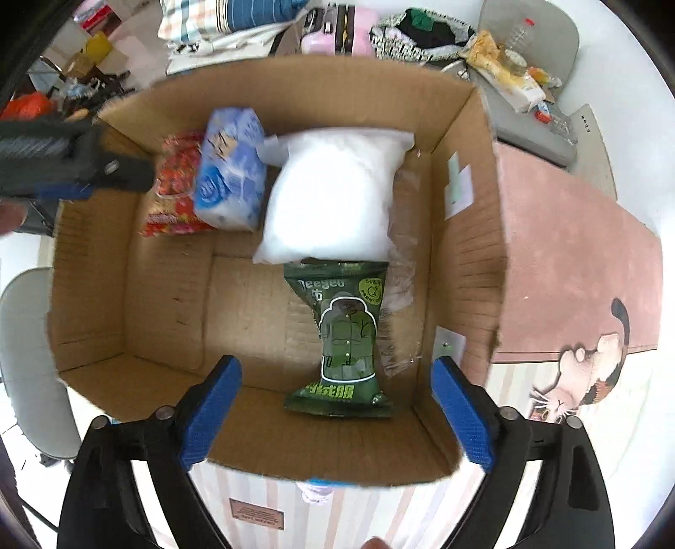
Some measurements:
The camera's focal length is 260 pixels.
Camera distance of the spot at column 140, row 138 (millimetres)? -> The depth is 194 millimetres.
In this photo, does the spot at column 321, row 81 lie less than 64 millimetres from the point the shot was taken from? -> No
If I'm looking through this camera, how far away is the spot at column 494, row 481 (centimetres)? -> Depth: 4.0 centimetres.
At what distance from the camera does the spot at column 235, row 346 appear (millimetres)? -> It's about 229 millimetres away.
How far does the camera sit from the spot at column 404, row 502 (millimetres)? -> Roughly 234 millimetres.
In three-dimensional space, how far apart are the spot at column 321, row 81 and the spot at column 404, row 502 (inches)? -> Around 17.3 inches, point to point.
